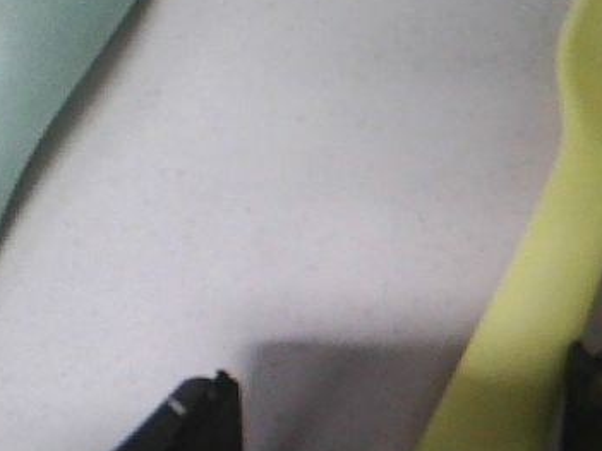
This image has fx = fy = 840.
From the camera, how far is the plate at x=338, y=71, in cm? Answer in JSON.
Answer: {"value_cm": 13.8}
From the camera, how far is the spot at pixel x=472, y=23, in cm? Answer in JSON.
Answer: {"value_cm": 13.4}
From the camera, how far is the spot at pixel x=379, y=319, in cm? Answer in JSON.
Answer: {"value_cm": 13.4}
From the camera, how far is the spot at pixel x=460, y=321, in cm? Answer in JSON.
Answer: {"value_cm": 13.1}
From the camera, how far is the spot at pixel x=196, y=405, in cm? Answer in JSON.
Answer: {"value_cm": 10.4}
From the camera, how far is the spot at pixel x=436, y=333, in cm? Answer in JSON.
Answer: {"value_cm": 13.1}
